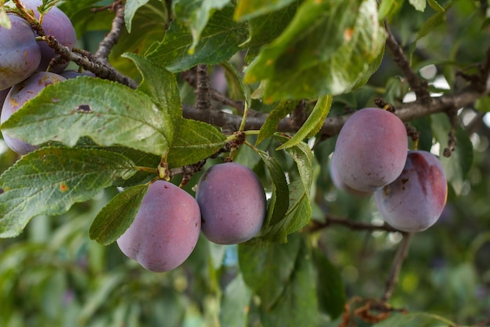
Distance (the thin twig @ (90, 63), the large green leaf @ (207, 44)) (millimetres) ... 70
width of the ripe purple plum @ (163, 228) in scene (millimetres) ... 47
